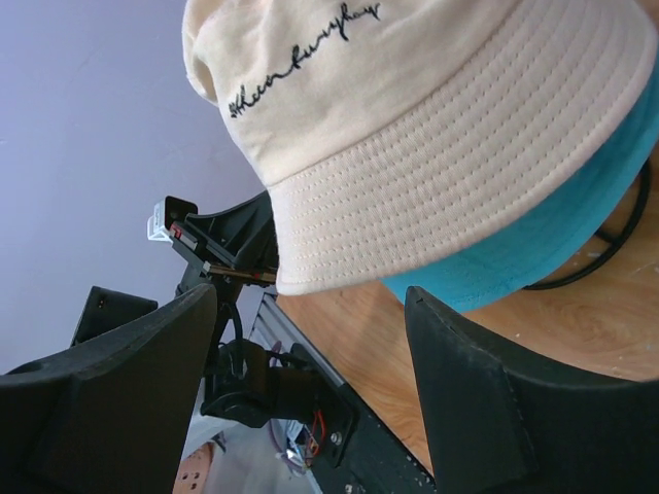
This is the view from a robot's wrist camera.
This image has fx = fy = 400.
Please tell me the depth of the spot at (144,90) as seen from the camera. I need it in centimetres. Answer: 65.1
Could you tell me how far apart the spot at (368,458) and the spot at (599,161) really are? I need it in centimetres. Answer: 35.4
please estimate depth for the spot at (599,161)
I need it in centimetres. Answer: 17.7
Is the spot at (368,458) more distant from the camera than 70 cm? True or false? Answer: false
